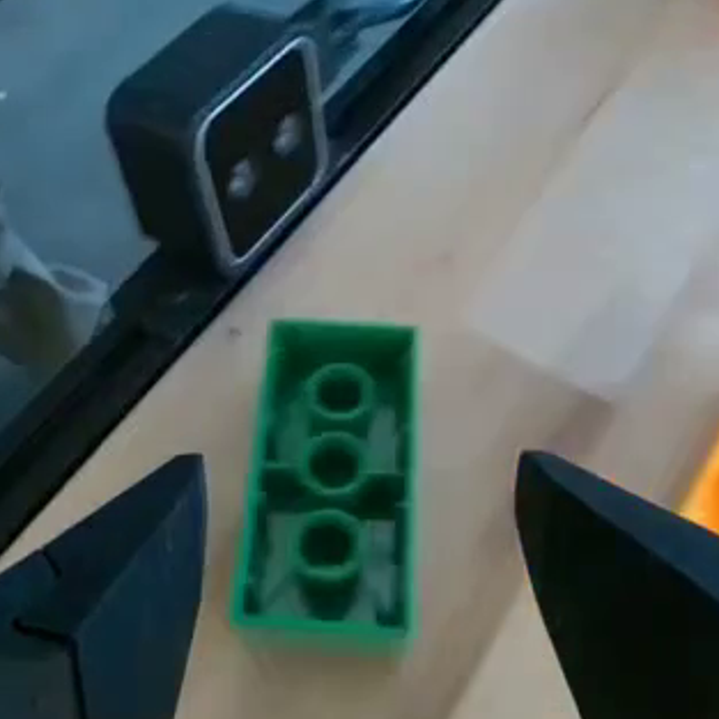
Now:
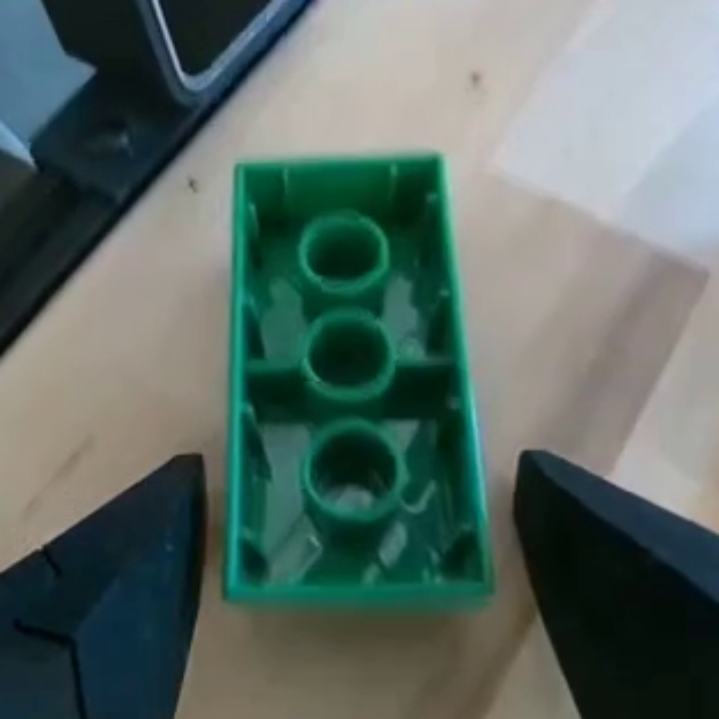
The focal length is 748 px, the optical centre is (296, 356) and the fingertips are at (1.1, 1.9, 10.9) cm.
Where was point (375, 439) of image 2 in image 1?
[346, 523]
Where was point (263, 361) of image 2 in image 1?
[275, 462]
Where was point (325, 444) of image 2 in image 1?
[311, 524]
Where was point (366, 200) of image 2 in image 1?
[359, 355]
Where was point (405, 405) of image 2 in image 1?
[372, 509]
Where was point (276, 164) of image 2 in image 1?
[299, 322]
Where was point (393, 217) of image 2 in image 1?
[378, 369]
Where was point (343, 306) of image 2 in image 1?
[336, 429]
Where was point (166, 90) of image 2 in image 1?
[217, 266]
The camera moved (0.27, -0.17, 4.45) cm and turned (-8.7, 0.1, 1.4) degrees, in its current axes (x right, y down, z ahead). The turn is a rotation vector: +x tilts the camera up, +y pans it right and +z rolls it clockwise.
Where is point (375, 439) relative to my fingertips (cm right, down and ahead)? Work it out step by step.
Match in image 1: (346, 523)
Lens distortion: small
Without the rotation = (346, 523) rotated by (8.7, -0.1, -1.4) degrees = (346, 406)
Parallax in y = 406 − 439 = -33 px
Pixels from centre = 406 − 356 = 50 px
Depth = (focal length × move down − pixels from centre × move ahead) / parallax = (748 × (-0.17) − 50 × 4.45) / (-33) = (-127.16 − 222.5) / (-33) = -349.66 / (-33) = 10.6 cm
Right of the camera = (x − centre x) × depth / focal length = (375 − 296) × 10.6 / 748 = 1.1 cm
Down from the camera = (y − centre y) × depth / focal length = (439 − 356) × 10.6 / 748 = 1.2 cm
From the fingertips = (right, down, depth) − fingertips = (1.1, 1.2, 10.6) − (1.1, 1.9, 10.9) = (0.0, -0.7, -0.3) cm
Would closing now pinch that exact spot? yes
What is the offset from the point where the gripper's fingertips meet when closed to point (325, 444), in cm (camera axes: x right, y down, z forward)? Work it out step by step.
Match in image 1: (311, 524)
Lens distortion: small
Without the rotation = (311, 524) rotated by (8.7, -0.1, -1.4) degrees = (312, 407)
Parallax in y = 407 − 444 = -37 px
Pixels from centre = 407 − 356 = 51 px
Depth = (focal length × move down − pixels from centre × move ahead) / parallax = (748 × (-0.17) − 51 × 4.45) / (-37) = (-127.16 − 226.95) / (-37) = -354.11 / (-37) = 9.6 cm
Right of the camera = (x − centre x) × depth / focal length = (325 − 296) × 9.6 / 748 = 0.4 cm
Down from the camera = (y − centre y) × depth / focal length = (444 − 356) × 9.6 / 748 = 1.1 cm
From the fingertips = (right, down, depth) − fingertips = (0.4, 1.1, 9.6) − (1.1, 1.9, 10.9) = (-0.7, -0.8, -1.3) cm
Would closing now pinch that exact spot? maybe
